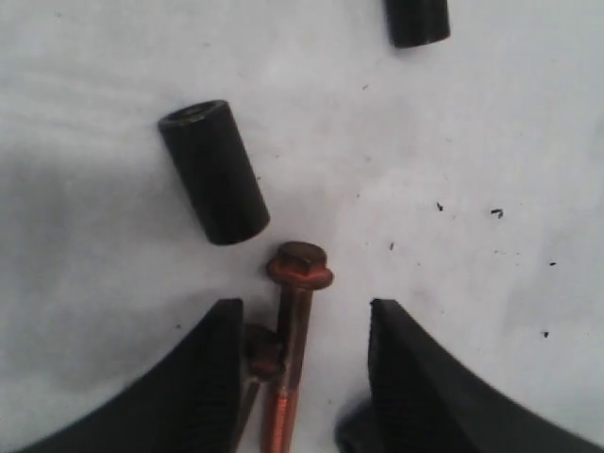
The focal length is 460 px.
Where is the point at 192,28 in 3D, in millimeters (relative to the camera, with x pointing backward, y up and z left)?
(-120, 46, 28)

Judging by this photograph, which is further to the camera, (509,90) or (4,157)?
(509,90)

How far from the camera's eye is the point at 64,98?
0.106m

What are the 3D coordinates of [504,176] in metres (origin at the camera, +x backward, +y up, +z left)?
(-0.214, 0.014, -0.092)

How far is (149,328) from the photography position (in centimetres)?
12.8

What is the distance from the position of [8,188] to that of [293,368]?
0.307 feet

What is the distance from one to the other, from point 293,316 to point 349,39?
0.090 m

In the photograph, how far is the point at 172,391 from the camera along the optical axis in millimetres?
76

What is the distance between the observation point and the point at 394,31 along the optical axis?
155mm

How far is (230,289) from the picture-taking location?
14.0cm

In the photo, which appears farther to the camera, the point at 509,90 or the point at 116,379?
the point at 509,90

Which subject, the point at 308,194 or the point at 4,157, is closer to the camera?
the point at 4,157

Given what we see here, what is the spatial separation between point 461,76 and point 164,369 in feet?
0.511

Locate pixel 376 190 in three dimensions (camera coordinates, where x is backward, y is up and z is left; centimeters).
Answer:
(-16.8, 0.6, -2.7)

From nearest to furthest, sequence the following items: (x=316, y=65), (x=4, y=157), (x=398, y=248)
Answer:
(x=4, y=157) < (x=316, y=65) < (x=398, y=248)

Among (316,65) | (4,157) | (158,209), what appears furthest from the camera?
(316,65)

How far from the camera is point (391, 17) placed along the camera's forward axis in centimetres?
15.3

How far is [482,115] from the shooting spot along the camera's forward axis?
19.7 cm

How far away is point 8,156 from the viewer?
0.335 feet

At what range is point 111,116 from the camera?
0.113m

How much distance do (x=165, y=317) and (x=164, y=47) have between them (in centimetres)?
7.2

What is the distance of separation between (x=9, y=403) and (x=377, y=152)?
12.9 centimetres

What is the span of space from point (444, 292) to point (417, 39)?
10.8 cm
